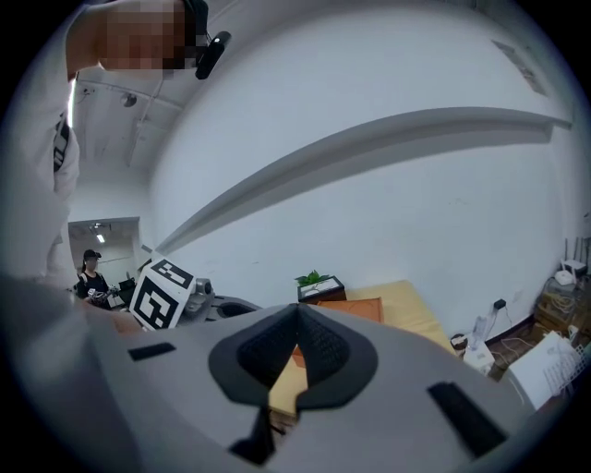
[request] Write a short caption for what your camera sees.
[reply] Fisheye view of a white-walled room past a gripper
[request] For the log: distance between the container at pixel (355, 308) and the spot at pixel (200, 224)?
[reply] 1509 millimetres.
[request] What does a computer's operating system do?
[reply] It manages the computer's hardware and lets other programs run on it.
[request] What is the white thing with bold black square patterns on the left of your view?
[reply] A fiducial marker
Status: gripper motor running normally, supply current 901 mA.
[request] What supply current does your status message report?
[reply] The status message reports a supply current of 901 mA.
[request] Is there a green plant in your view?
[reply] Yes, there is a small green plant near the wall.
